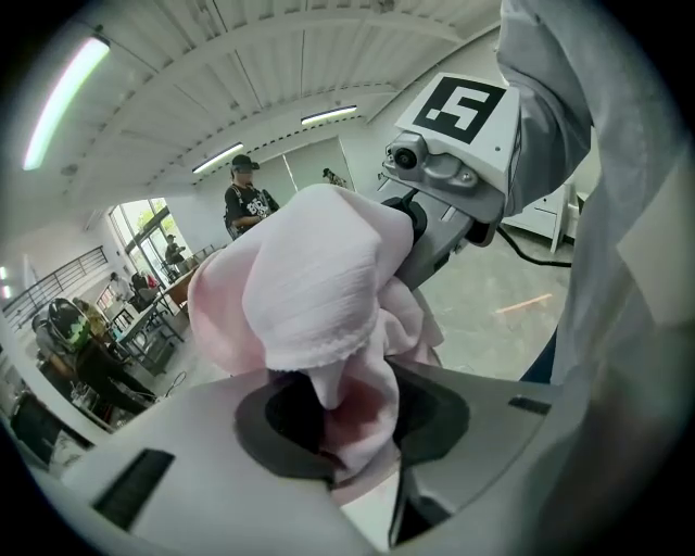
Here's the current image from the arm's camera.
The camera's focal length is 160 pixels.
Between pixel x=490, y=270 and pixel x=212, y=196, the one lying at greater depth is pixel x=212, y=196.
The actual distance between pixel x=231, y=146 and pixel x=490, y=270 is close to 4.46m.
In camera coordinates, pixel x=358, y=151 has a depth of 4.38m.
